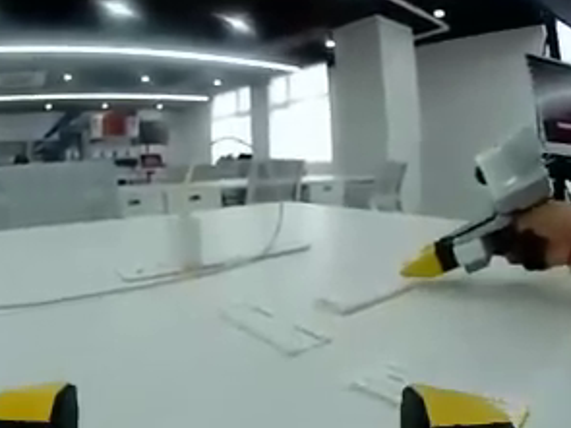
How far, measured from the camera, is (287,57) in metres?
5.539

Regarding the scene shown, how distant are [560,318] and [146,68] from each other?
5.769 metres

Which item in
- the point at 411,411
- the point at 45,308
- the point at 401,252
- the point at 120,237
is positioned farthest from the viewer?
the point at 120,237

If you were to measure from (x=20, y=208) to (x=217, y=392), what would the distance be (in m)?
1.114

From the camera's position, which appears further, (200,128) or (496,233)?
(200,128)

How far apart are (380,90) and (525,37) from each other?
2.051 meters

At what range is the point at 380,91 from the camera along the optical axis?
4.322m

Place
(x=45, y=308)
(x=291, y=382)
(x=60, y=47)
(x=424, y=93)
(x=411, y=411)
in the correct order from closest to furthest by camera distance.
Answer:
(x=411, y=411)
(x=291, y=382)
(x=45, y=308)
(x=60, y=47)
(x=424, y=93)

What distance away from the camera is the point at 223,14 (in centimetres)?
427.2

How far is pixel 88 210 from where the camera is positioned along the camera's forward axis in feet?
3.775

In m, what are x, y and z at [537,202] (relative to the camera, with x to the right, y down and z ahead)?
(0.263, -0.013, 0.366)

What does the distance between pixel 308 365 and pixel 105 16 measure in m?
4.700

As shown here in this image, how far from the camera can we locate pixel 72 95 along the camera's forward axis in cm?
487.9

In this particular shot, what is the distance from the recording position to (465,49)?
461.1 centimetres

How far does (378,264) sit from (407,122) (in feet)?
13.899

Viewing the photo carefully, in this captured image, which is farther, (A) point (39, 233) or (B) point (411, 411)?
(A) point (39, 233)

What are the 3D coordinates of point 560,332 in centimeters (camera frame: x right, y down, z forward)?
(24.5, 9.9, 28.9)

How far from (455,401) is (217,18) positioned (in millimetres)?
4920

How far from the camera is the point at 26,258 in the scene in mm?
580

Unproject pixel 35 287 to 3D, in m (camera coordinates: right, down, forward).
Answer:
(-0.303, 0.090, 0.427)

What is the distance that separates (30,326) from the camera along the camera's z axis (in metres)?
0.311

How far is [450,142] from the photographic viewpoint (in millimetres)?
4846

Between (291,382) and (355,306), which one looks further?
(355,306)
